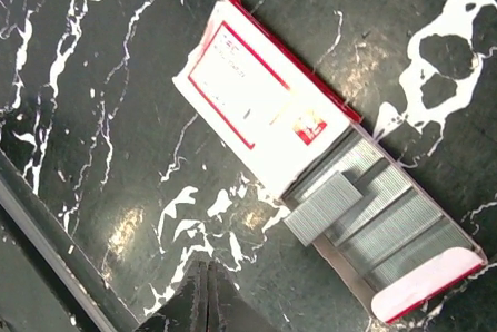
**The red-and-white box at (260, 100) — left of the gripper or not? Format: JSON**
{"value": false}

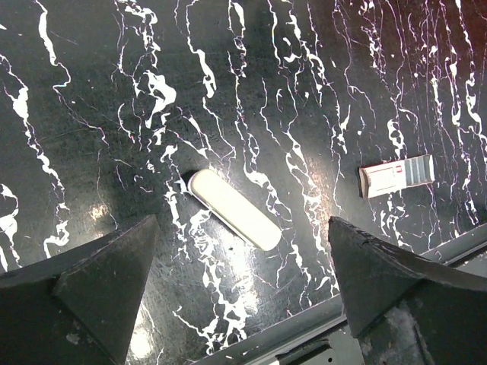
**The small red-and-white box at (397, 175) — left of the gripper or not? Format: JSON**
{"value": false}

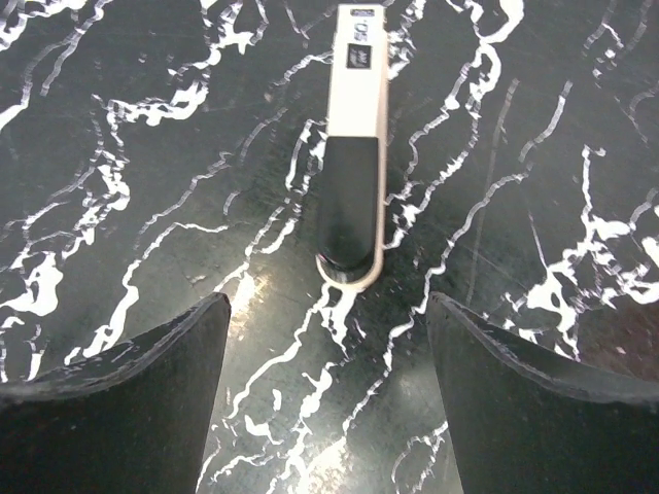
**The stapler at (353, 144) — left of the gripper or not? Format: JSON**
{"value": false}

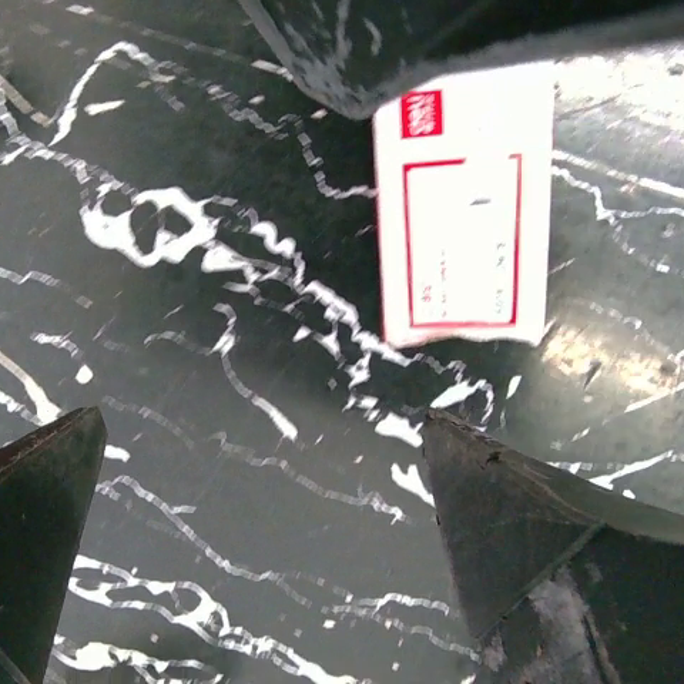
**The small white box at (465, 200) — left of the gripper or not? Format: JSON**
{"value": false}

